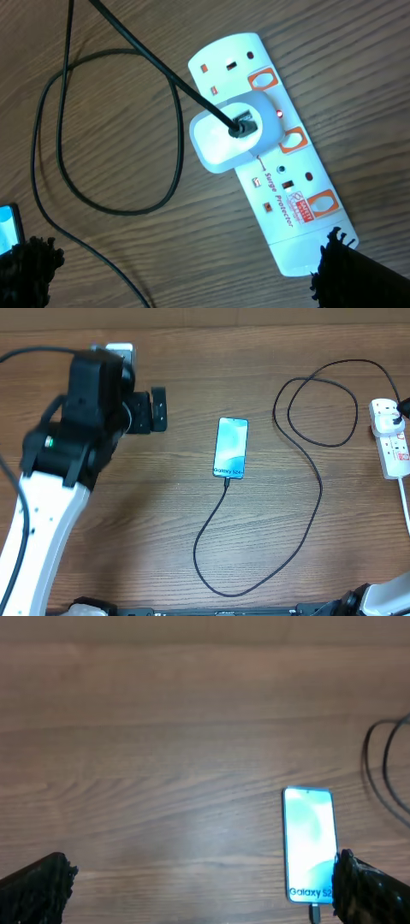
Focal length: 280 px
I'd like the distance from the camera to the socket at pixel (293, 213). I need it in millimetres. 225 mm
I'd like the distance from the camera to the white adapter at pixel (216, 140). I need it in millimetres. 210 mm
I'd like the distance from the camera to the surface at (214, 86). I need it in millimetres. 242 mm
